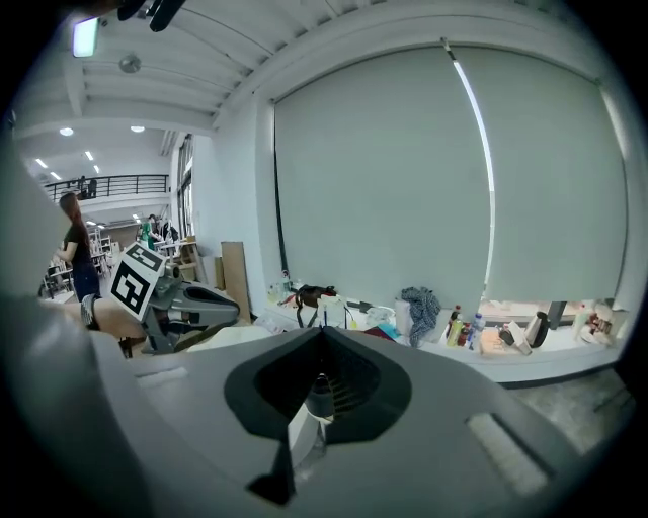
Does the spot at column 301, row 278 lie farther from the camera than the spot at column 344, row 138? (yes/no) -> yes
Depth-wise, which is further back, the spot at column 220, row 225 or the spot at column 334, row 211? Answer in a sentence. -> The farther one is the spot at column 220, row 225.
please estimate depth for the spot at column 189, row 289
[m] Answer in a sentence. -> It's about 0.19m away.
